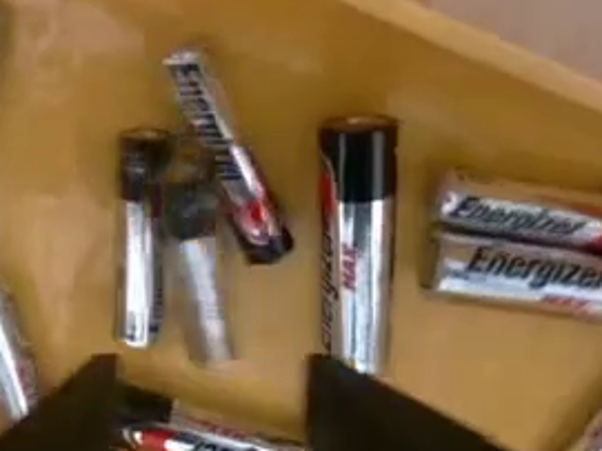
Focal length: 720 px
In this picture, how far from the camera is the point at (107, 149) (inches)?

5.2in

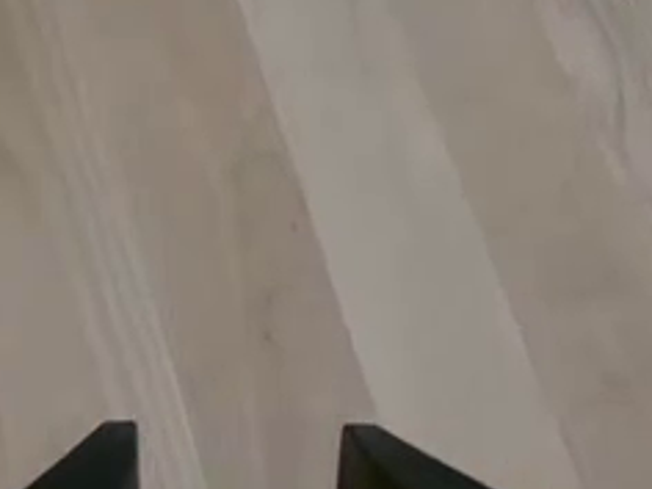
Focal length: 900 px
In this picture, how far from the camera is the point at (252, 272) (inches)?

9.7in

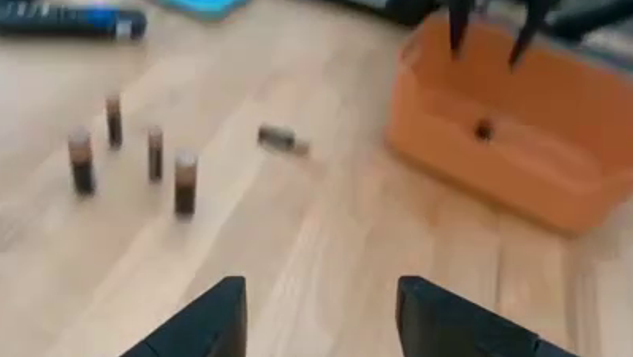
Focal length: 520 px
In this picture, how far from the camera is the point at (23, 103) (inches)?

15.2in

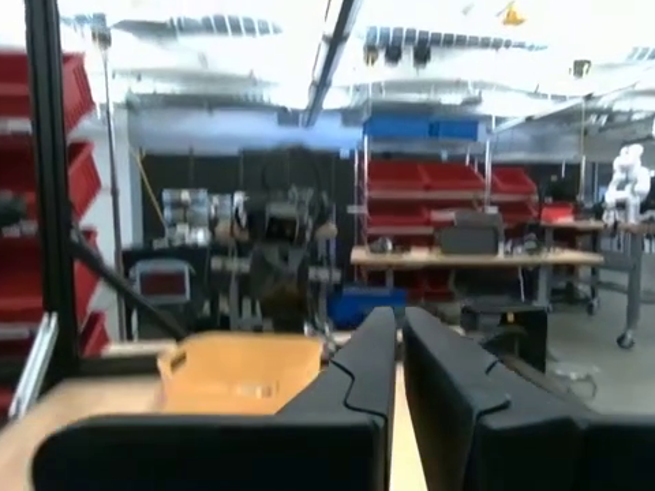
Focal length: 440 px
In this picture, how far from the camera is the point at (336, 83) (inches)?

186.7in

